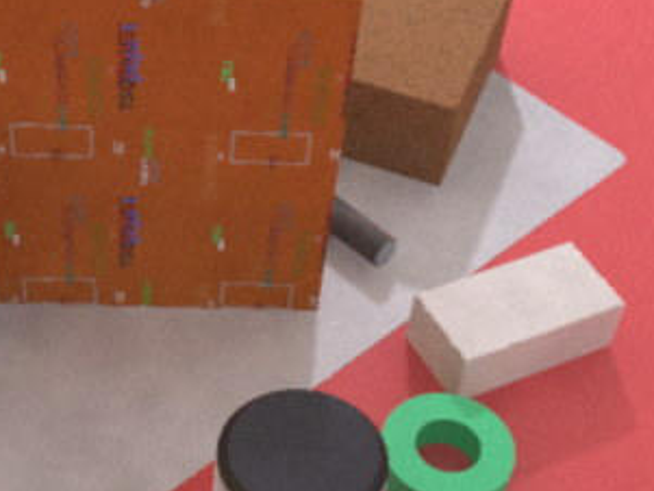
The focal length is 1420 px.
**Please report the distance between the lens and pixel (64, 185). (in centimeters) Answer in a sentence.**
I'd say 67.6 cm.

**Is pixel (205, 22) out past 20 cm from the camera? True or false?**
True.

**Given pixel (594, 48) and pixel (476, 389), return the one farther from the camera. Tell me briefly.**
Probably pixel (594, 48).

**please estimate depth for pixel (552, 118)
(in centimeters) Tell me briefly.**
About 88.5 cm.

**Work out how far pixel (250, 479) is from the camera's viewpoint. (in centimeters) Tell me briefly.**
Maybe 52.1 cm.

